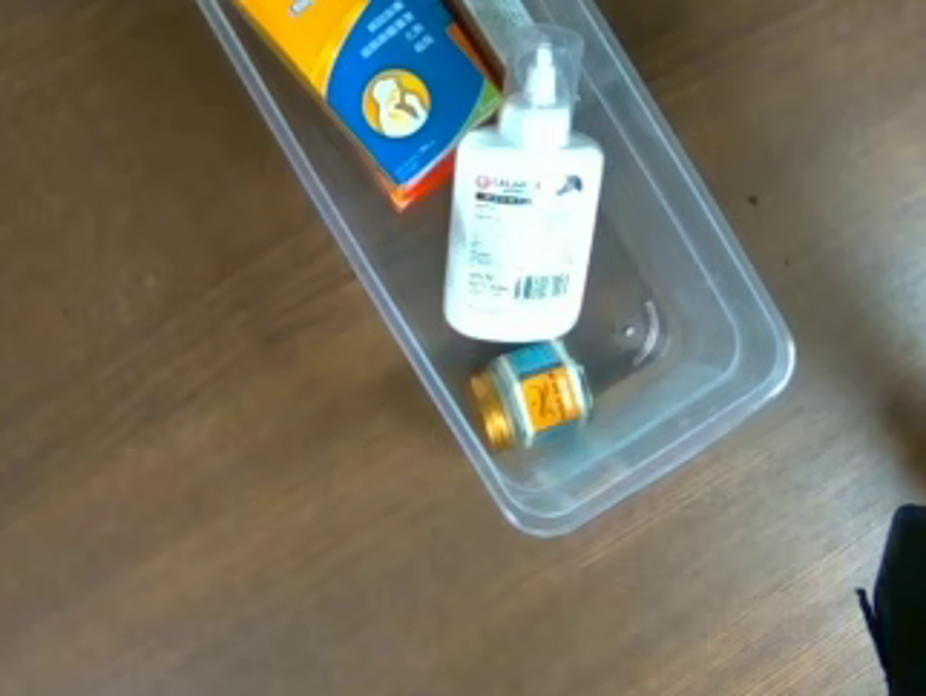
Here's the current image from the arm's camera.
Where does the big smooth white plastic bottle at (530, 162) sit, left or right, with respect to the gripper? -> right
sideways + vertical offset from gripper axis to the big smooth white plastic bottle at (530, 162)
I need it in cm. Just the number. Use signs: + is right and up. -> 3.9, -7.1
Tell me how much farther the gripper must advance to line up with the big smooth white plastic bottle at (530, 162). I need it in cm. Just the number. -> 28.8
